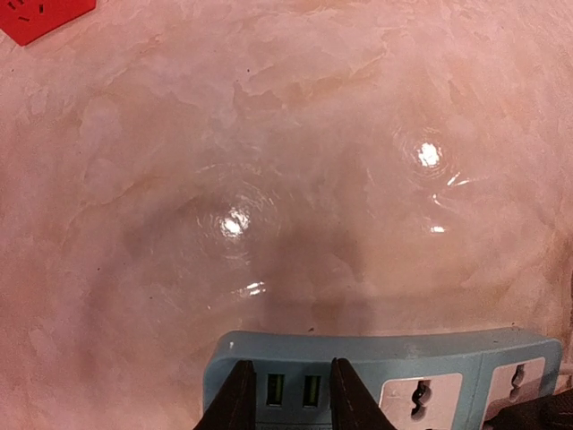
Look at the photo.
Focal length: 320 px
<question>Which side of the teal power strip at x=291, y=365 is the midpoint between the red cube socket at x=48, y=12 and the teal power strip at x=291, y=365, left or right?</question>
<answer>left</answer>
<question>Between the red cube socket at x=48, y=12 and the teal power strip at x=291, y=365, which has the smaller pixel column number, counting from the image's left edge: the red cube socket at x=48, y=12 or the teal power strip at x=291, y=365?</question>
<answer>the red cube socket</answer>
